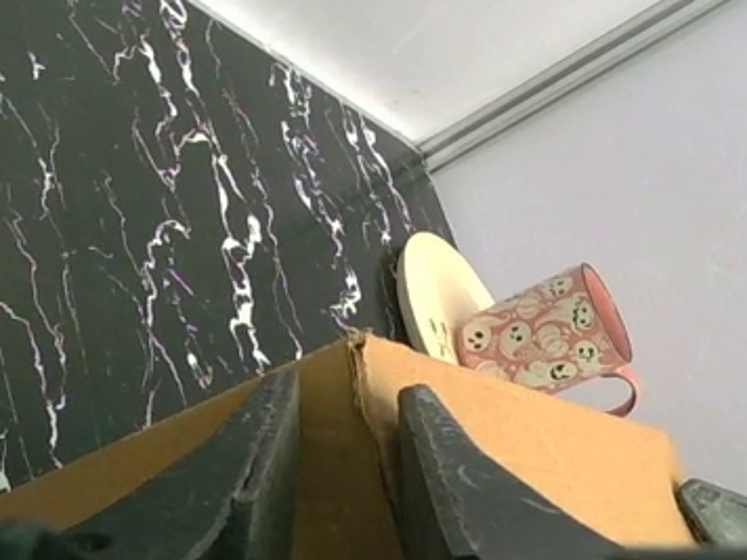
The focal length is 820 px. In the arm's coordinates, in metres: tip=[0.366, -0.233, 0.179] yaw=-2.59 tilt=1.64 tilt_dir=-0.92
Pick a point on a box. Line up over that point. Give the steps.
Box: at (353, 435)
Going straight down, the gripper lands at: (349, 403)
Offset right in the picture ≈ 0.001 m
Offset up in the picture ≈ -0.006 m
Picture right, in the arm's axes = (cos(yaw), sin(yaw)) = (cos(-2.59), sin(-2.59)) = (-0.852, -0.524)
Picture up, in the arm's axes = (-sin(yaw), cos(yaw)) = (0.524, -0.852)
Move = offset right × picture right + offset up × picture up = 0.001 × (-0.852, -0.524) + (-0.006) × (0.524, -0.852) = (-0.004, 0.005) m
Target = tip + move = (0.366, -0.233) + (-0.004, 0.005) = (0.362, -0.228) m
Distance to move = √((-0.004)² + 0.005²) = 0.006 m
Lined up to begin with (within 0.02 m)? 0.006 < 0.02, so yes
